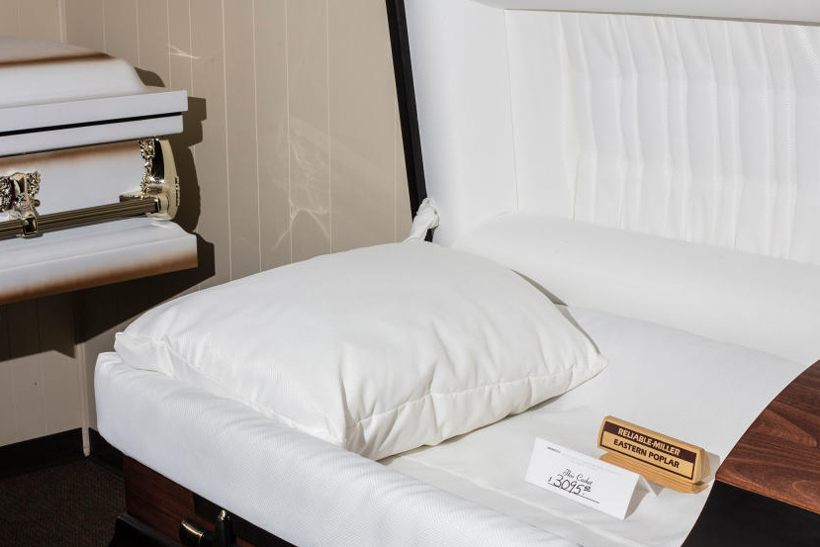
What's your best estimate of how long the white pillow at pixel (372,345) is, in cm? It measures roughly 48.1 centimetres.
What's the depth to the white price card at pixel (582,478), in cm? Looks like 141.8 centimetres.
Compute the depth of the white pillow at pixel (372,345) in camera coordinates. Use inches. Roughly 56.8 inches.
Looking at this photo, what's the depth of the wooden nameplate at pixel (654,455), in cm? Close to 143.2 centimetres.
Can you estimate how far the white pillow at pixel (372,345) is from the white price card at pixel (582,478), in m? Close to 0.236 metres.
